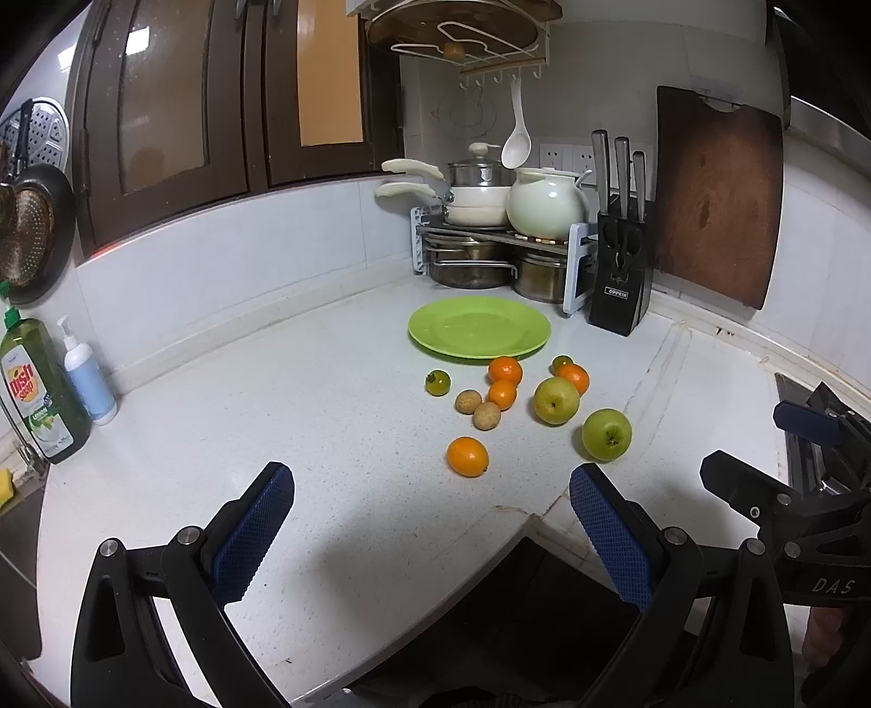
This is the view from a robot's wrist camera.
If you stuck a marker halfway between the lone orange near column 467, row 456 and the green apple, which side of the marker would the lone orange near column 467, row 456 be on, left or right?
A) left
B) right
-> A
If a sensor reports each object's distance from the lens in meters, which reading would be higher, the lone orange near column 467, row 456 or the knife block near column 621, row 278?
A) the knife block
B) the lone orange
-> A
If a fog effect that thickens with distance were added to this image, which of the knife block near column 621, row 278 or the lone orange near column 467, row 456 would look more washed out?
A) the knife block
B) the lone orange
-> A
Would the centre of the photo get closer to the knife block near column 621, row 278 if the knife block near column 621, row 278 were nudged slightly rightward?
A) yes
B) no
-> B
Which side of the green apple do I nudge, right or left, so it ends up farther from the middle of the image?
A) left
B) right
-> A
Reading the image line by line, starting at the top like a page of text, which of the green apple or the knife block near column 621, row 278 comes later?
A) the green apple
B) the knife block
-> A
